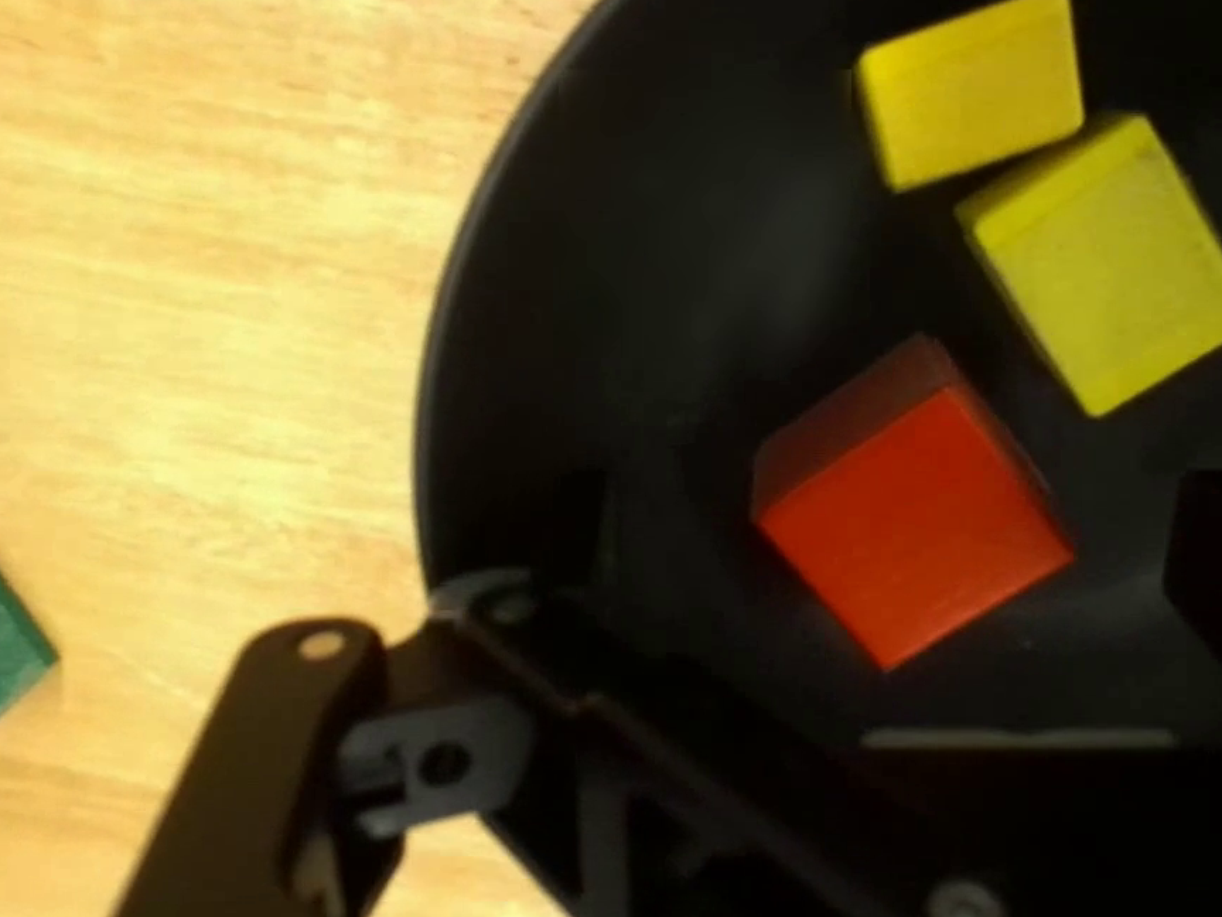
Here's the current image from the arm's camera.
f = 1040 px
In three-dimensional space, how far apart are the red block at [915, 529] and the yellow block at [1116, 273] (cm)? Just the number.
4.6

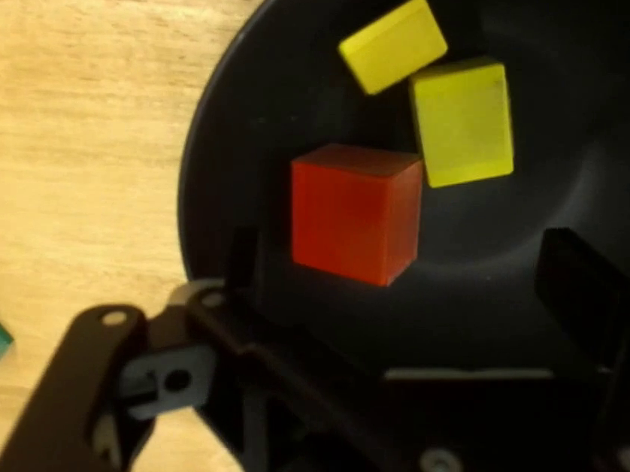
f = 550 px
In three-dimensional space, how far apart are the larger block at [464, 127] and the small block at [395, 43] (cm)? Just the number.
3.3

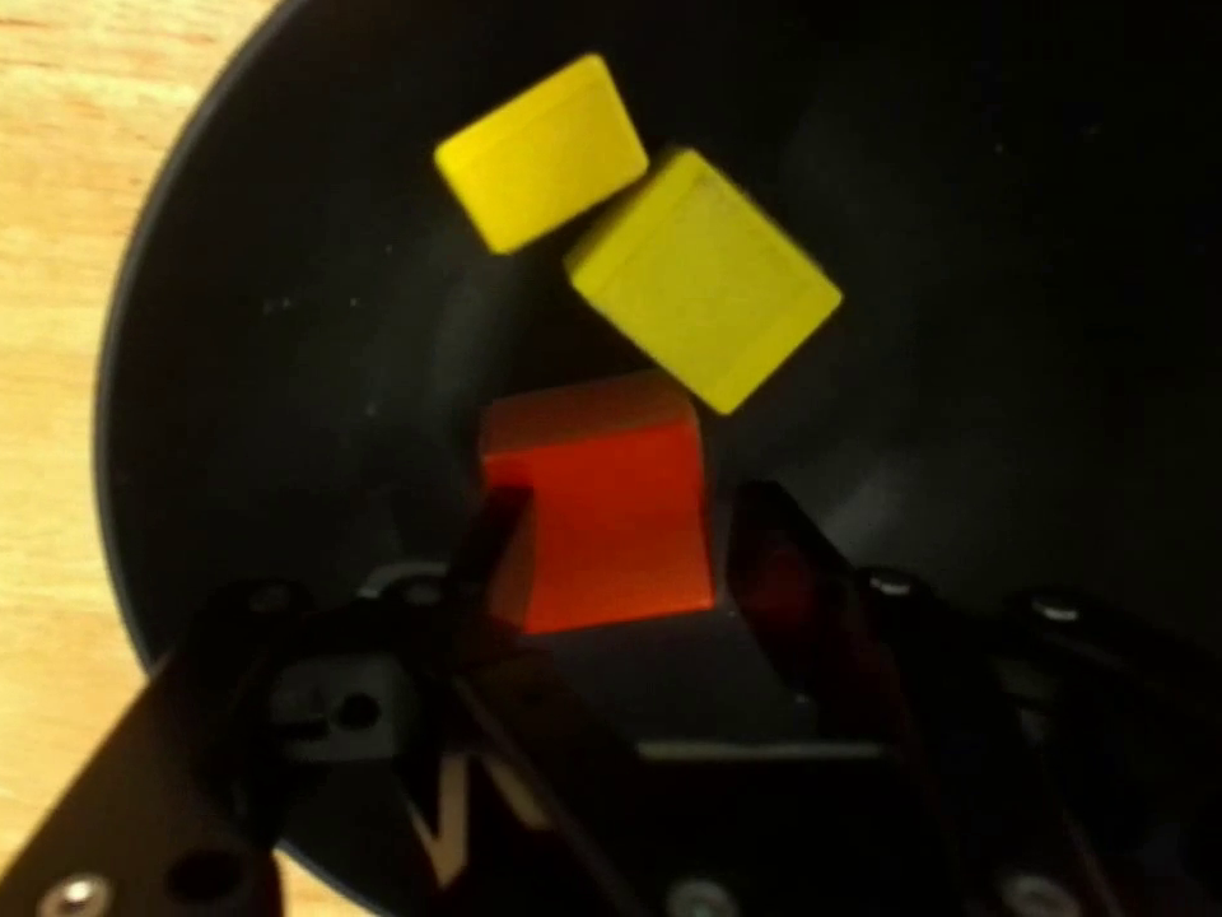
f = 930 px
In three-dimensional space, how far apart are the red block at [606, 497] and the yellow cube at [708, 288] (cm)? Just the number.
3.7

